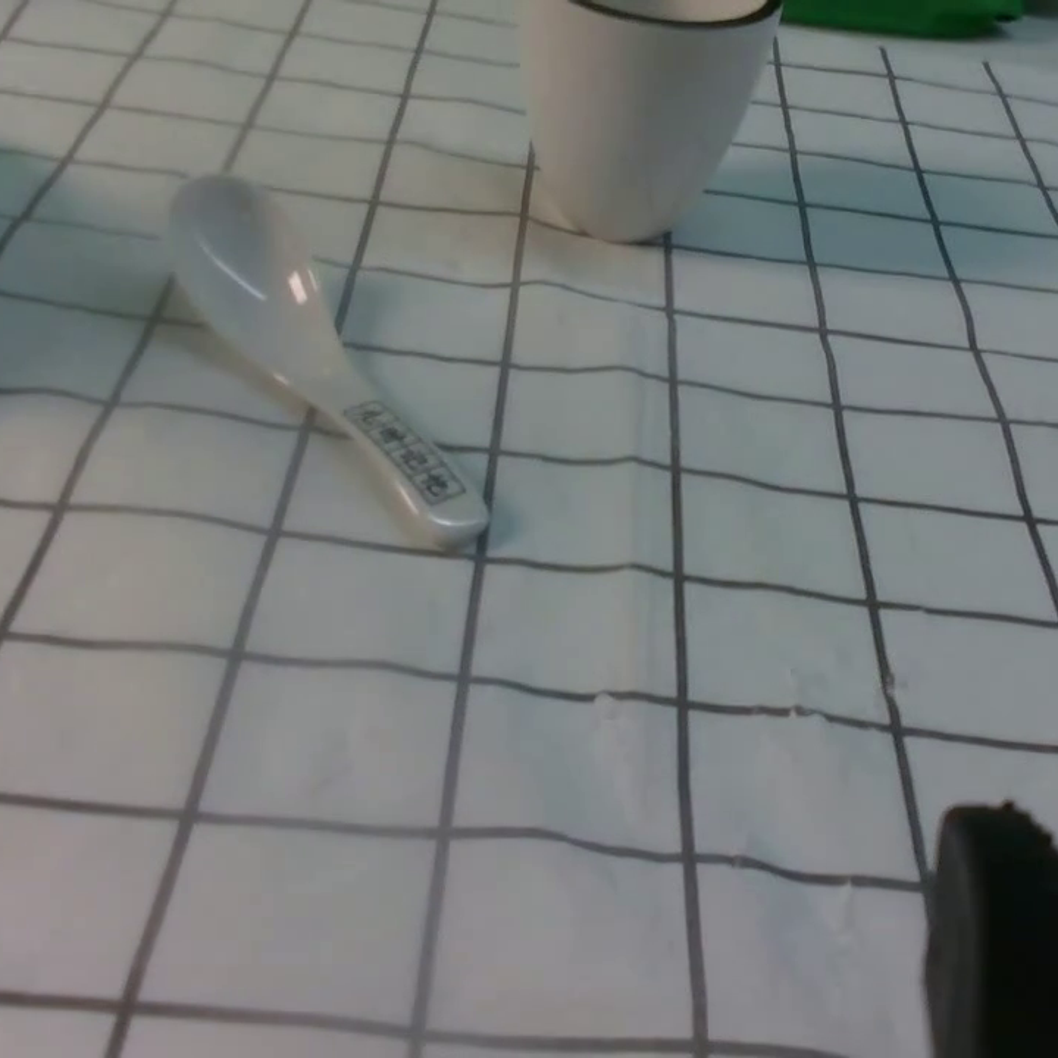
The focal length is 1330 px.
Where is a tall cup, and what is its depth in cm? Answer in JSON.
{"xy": [637, 109], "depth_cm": 37.9}
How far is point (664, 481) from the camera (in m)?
0.336
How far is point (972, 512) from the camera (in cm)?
34.5
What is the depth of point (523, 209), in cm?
42.8
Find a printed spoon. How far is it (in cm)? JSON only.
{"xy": [306, 346], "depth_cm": 34.5}
